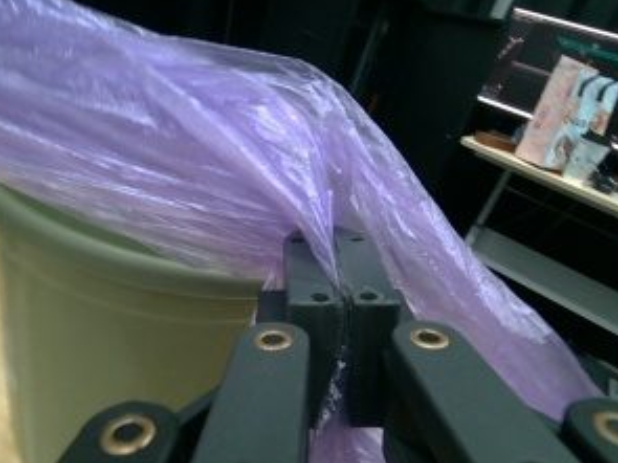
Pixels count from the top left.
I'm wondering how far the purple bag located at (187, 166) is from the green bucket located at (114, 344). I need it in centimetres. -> 9.6 cm
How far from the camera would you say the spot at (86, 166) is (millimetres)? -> 122 mm
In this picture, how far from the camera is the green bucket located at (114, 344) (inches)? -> 7.0 in
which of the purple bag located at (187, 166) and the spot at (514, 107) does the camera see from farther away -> the spot at (514, 107)
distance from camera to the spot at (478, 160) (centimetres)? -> 179.8 cm
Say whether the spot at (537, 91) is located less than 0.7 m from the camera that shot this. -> no
